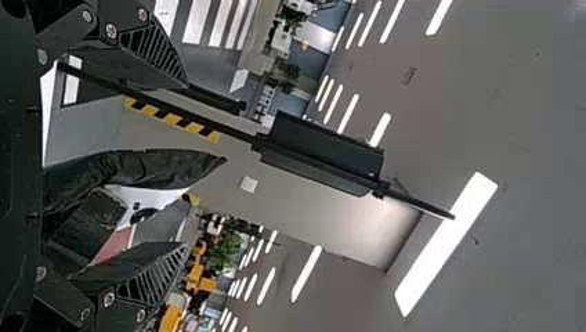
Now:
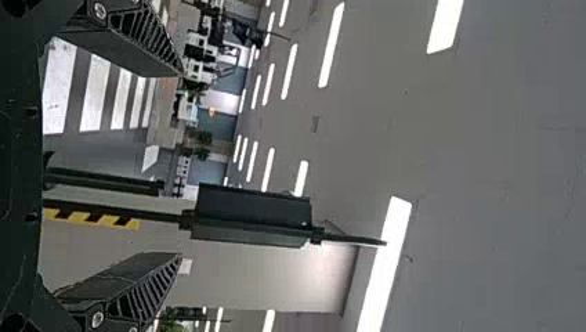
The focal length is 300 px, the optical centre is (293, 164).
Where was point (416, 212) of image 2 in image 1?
[501, 195]
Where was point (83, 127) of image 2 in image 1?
[185, 39]
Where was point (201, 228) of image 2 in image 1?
[270, 154]
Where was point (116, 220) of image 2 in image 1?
[201, 129]
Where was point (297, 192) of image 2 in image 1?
[372, 143]
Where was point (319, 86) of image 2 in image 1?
[427, 33]
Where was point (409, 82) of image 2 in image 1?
[546, 41]
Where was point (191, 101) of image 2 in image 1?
[287, 31]
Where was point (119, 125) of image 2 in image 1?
[216, 43]
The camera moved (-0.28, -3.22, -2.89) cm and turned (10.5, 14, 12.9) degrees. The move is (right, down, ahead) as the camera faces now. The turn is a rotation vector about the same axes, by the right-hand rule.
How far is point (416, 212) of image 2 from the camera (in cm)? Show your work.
Match in image 1: (501, 195)
Lens distortion: small
With the camera's turn undone = (501, 195) rotated by (-10.5, -14, -12.9) degrees = (417, 209)
Parallax in y = 209 - 212 = -3 px, too small to triangulate
Depth by eye ≈ 213.8 cm
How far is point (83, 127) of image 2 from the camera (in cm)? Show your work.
Match in image 1: (185, 39)
Lens distortion: small
With the camera's turn undone = (185, 39) rotated by (-10.5, -14, -12.9) degrees = (79, 124)
Parallax in x = 79 - 83 = -4 px, too small to triangulate
Depth by eye ≈ 274.8 cm
